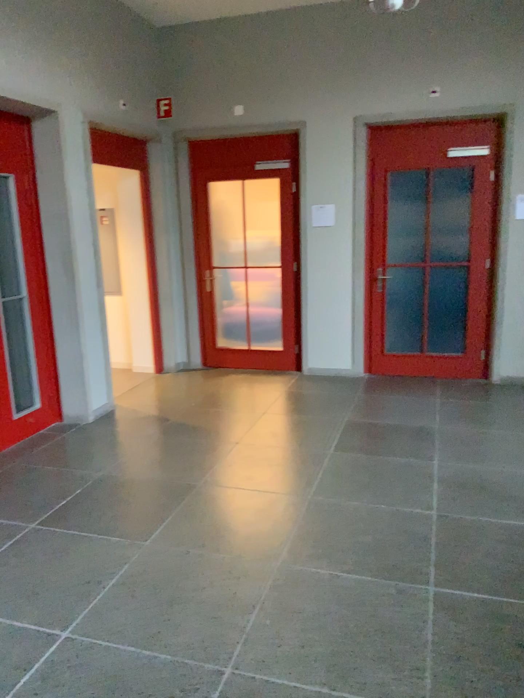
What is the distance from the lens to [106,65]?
15.6 ft

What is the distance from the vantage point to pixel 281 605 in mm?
2391

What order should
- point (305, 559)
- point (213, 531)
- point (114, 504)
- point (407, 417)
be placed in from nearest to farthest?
point (305, 559) < point (213, 531) < point (114, 504) < point (407, 417)

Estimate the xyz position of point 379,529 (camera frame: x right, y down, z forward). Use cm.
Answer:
(61, 96, 296)

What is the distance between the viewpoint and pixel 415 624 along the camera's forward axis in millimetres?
2258

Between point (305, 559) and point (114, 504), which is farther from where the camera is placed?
point (114, 504)

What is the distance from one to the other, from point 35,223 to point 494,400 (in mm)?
3951

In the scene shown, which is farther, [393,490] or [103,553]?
[393,490]

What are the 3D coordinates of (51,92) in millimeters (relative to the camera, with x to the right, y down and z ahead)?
(-1492, -1776, 4125)

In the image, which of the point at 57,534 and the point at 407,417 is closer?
the point at 57,534

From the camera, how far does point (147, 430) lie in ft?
14.5

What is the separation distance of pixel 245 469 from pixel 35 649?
5.70ft

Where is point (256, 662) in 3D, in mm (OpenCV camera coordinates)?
(-16, 1166, 2096)

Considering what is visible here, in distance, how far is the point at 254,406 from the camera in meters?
4.91

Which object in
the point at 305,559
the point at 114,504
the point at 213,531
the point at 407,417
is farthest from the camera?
the point at 407,417

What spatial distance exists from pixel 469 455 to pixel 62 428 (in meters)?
3.03

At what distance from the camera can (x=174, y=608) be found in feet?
7.84

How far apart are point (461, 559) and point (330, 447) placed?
1443mm

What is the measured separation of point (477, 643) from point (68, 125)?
4130mm

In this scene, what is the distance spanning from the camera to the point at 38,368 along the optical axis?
15.0 ft

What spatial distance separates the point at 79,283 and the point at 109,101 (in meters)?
1.63

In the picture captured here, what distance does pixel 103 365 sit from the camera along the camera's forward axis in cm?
487

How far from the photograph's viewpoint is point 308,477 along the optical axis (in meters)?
3.57
